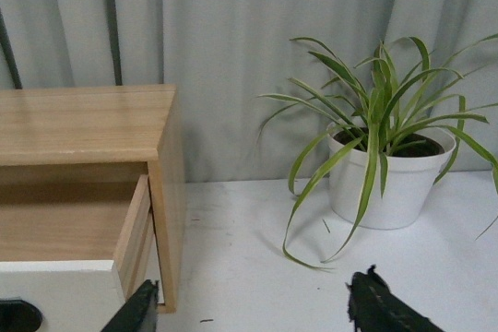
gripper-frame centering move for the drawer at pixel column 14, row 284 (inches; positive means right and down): (-5.0, 3.4)
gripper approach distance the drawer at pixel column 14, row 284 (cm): 9.1
